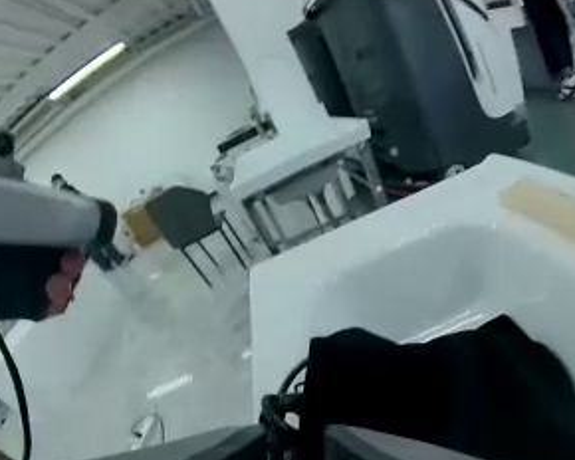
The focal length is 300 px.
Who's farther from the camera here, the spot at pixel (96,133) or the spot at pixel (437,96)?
spot at pixel (96,133)
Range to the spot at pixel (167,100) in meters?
4.33
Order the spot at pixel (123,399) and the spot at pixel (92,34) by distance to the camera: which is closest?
spot at pixel (123,399)
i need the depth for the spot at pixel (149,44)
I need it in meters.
4.00
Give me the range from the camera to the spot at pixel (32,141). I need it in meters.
4.21
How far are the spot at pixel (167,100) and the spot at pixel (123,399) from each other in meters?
4.12
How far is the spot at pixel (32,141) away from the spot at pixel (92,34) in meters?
2.29
